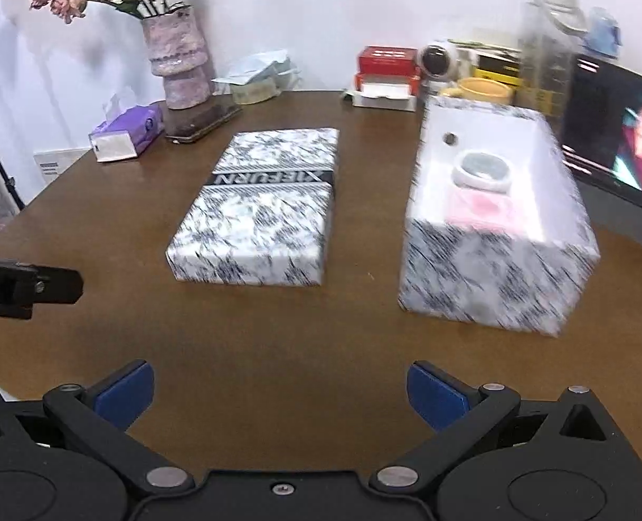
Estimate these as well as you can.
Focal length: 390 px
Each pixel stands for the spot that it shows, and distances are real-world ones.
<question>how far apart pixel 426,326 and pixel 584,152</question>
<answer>395 millimeters</answer>
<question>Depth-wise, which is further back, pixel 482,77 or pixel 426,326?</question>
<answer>pixel 482,77</answer>
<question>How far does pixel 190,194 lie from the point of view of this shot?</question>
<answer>533 millimeters</answer>
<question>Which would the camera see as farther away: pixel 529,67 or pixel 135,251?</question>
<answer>pixel 529,67</answer>
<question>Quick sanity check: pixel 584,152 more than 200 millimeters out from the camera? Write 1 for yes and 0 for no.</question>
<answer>1</answer>
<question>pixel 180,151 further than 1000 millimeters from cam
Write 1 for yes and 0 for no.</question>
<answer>0</answer>
